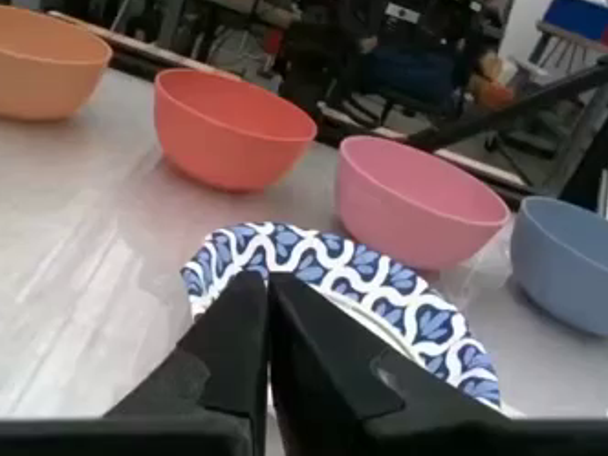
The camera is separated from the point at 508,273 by 63.7 cm.
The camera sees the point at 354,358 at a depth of 7.4 cm.
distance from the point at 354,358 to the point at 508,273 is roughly 59.6 cm
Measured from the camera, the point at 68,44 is 56.2 cm away.
